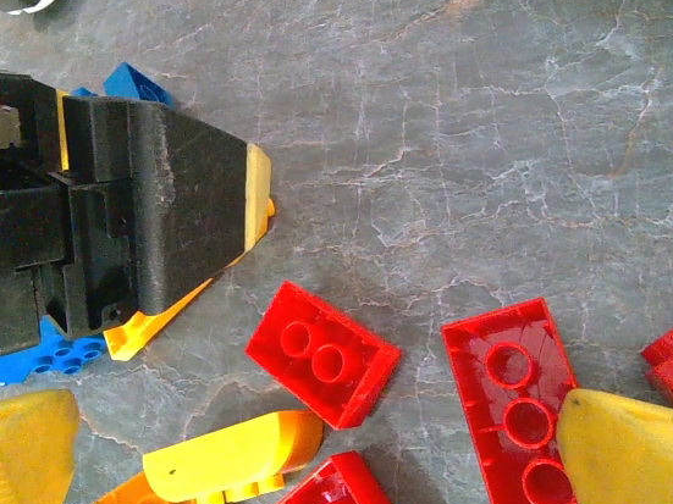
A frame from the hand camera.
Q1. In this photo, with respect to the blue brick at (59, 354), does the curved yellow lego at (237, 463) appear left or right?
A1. right

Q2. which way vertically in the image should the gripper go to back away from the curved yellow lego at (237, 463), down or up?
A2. up

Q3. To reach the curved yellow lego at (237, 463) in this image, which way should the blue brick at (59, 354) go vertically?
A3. down

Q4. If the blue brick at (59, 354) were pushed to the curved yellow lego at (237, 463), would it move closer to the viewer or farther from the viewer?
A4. closer

